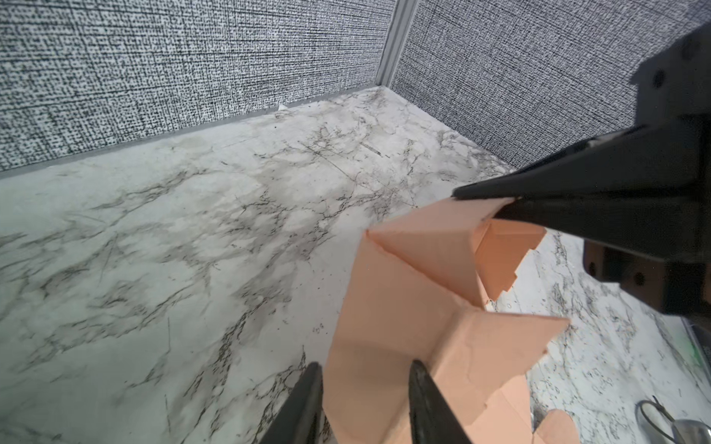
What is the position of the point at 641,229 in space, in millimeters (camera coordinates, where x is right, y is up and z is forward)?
(103, -2, 88)

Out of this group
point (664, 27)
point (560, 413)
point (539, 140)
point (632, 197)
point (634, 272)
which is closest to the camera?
point (632, 197)

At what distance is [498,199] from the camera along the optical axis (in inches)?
4.45

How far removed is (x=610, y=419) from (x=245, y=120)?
1.776 feet

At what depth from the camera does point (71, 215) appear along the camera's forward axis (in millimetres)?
219

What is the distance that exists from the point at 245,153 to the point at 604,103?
0.69 metres

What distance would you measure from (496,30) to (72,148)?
0.73 metres

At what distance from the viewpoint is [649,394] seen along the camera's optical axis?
26.9 centimetres

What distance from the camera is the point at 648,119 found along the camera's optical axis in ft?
0.38

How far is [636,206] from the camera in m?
0.09

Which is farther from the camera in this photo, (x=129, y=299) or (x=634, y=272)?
(x=129, y=299)

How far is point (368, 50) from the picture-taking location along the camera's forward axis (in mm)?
622

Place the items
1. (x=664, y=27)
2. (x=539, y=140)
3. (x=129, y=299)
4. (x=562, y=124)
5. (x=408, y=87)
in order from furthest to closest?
(x=408, y=87) → (x=539, y=140) → (x=562, y=124) → (x=664, y=27) → (x=129, y=299)

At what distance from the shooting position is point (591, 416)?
23.2cm

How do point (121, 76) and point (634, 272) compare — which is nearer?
point (634, 272)

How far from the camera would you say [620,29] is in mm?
456

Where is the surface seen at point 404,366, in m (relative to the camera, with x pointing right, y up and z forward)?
(0.018, -0.049, 0.089)

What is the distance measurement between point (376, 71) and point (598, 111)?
50.7 centimetres

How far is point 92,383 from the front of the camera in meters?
0.16

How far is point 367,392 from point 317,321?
123 millimetres

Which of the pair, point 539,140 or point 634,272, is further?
point 539,140

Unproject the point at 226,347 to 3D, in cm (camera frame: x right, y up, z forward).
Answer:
(-9.4, -8.6, 18.7)

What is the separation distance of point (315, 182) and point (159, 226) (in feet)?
0.56
